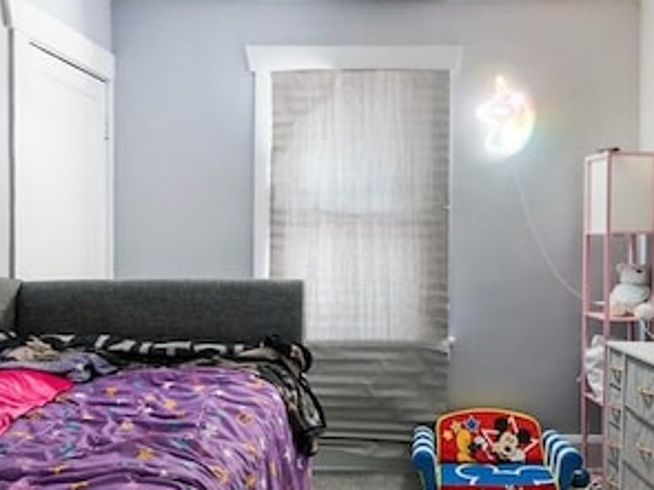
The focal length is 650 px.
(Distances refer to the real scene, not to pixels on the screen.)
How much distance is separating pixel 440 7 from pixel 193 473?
290 centimetres

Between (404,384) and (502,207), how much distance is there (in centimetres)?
110

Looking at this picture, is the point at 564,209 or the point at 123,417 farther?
the point at 564,209

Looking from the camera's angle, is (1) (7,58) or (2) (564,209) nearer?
(1) (7,58)

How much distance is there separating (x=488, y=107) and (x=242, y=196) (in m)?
1.43

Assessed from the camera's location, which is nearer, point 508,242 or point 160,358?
point 160,358

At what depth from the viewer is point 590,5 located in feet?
11.2

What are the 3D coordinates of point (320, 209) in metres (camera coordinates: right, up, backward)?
(-0.02, 0.19, -3.57)

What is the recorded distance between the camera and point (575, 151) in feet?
11.2

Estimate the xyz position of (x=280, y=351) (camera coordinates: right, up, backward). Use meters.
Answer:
(-0.17, -0.41, -2.53)

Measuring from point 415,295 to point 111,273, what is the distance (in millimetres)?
1670

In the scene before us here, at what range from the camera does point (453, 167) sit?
348cm

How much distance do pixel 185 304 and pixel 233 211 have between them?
1.01m

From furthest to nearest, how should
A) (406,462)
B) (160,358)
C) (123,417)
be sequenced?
1. (406,462)
2. (160,358)
3. (123,417)

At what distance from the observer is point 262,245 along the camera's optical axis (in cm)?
359

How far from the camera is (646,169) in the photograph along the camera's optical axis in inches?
117

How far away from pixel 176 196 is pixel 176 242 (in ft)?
0.84

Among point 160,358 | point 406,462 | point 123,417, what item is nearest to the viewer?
point 123,417

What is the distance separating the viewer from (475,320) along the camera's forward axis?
347cm

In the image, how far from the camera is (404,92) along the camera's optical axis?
138 inches

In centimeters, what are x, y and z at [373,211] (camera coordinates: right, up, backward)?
(27, 18, -352)

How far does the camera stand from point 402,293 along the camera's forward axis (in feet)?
11.5

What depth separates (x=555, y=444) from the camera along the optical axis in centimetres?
286
